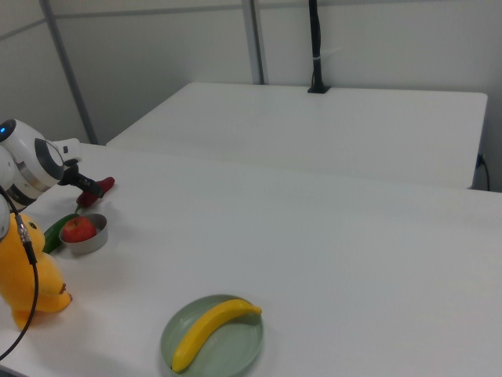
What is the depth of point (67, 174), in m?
1.24
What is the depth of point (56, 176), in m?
1.09
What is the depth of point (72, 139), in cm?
121.9
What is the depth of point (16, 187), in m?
1.06
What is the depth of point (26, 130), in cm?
109.4
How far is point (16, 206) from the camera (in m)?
1.08
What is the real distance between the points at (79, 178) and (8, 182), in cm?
41.4
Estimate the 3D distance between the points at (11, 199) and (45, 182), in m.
0.08
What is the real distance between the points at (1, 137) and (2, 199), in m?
0.40
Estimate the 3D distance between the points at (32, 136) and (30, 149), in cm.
4.9
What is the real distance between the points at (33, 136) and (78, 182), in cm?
20.6
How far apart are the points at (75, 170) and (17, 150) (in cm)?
20.7
